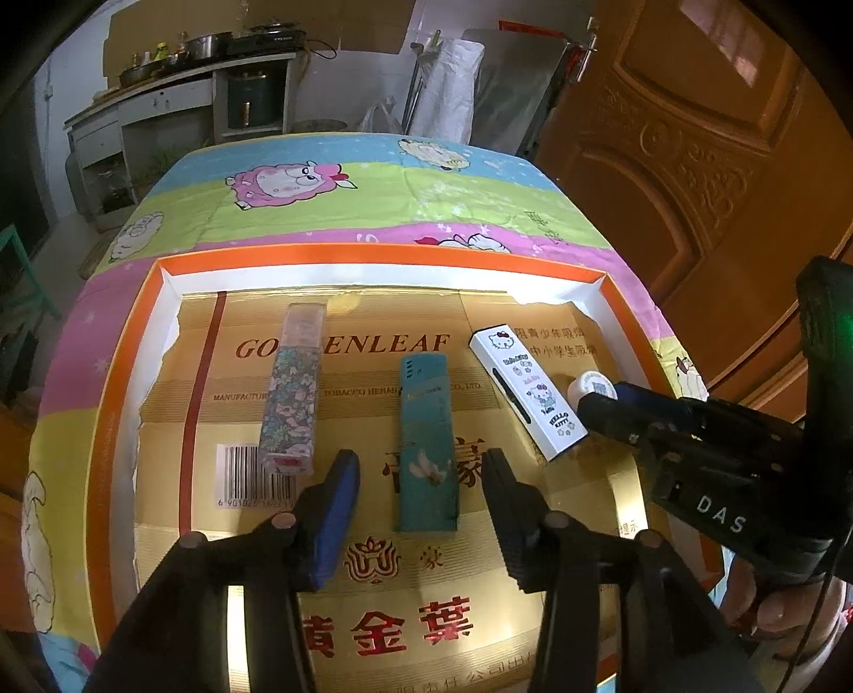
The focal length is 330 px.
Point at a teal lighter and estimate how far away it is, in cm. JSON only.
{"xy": [427, 462], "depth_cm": 12.4}
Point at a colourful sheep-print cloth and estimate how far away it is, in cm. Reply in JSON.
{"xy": [291, 188], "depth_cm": 24.7}
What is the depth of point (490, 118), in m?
1.104
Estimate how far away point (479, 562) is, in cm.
11.9
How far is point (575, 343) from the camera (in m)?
0.201
